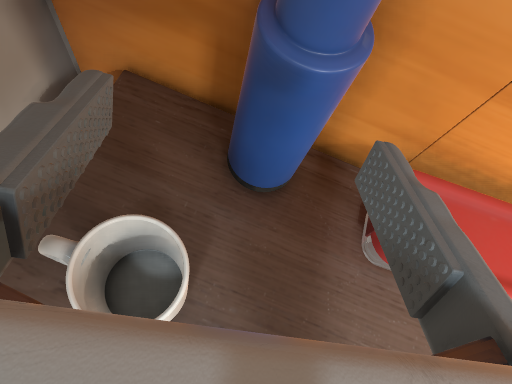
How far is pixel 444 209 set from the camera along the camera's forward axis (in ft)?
0.378

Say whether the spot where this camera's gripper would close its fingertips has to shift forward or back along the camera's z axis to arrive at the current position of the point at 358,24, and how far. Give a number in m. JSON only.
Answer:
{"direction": "forward", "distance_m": 0.047}

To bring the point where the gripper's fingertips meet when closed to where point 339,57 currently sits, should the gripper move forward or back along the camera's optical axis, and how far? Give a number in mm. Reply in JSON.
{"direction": "forward", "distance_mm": 64}

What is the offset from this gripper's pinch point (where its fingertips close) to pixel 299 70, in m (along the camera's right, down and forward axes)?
(0.029, -0.047, 0.062)

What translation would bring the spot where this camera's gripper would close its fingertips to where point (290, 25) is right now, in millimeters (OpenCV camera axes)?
(23, -70, 55)

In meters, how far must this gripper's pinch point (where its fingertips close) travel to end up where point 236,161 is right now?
0.204

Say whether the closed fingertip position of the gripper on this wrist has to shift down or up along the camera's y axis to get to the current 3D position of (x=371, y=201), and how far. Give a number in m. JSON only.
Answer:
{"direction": "down", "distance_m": 0.027}

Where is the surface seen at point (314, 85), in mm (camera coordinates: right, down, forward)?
(36, -65, 216)

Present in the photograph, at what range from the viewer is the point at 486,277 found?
0.093 m

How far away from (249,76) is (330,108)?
61 millimetres

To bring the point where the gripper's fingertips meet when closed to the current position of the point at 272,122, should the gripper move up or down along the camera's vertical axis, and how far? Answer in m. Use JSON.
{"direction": "up", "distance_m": 0.027}

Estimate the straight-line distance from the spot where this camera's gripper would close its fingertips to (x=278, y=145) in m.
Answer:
0.143

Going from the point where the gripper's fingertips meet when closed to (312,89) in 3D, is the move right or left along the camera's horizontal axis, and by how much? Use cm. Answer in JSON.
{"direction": "right", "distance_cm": 3.9}

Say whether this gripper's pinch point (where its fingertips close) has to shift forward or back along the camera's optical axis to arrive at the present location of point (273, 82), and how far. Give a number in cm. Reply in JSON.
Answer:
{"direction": "forward", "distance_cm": 8.1}

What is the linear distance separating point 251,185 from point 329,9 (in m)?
0.210

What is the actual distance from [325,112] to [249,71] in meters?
0.060

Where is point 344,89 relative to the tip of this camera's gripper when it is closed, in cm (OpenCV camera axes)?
(6.2, -4.4, 8.9)

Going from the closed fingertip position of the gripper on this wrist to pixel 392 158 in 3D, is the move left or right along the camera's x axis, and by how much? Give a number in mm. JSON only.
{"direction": "right", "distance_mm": 56}

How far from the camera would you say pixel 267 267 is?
0.352 metres

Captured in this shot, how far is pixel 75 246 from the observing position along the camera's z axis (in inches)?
9.81
